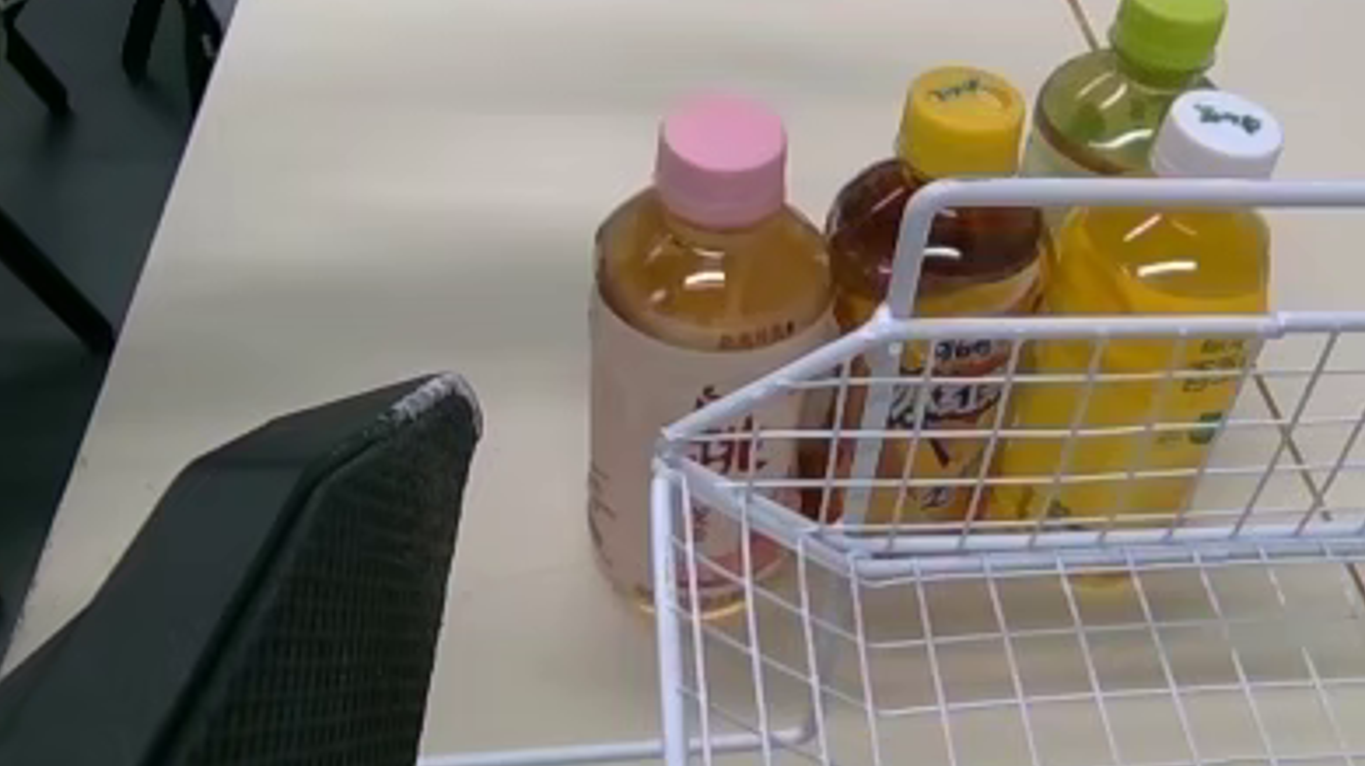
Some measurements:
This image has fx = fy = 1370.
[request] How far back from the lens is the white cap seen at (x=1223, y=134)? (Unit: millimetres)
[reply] Approximately 350 mm.
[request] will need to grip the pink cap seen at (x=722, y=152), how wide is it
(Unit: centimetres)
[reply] Something like 3 cm.
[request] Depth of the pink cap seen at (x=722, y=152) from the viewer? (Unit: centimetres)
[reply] 32 cm or so.
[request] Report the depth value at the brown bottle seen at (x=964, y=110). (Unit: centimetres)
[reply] That's 35 cm.
